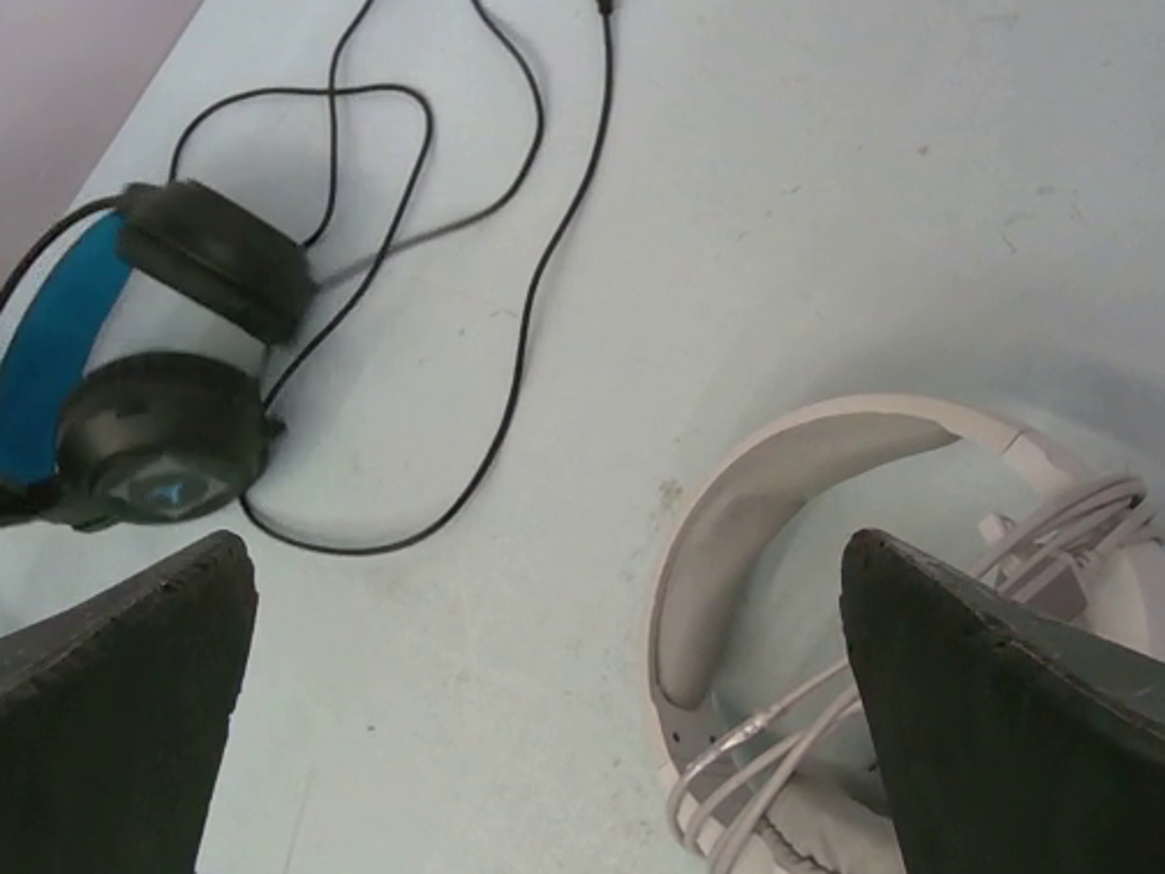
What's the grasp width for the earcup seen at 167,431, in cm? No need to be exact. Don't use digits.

Ten centimetres

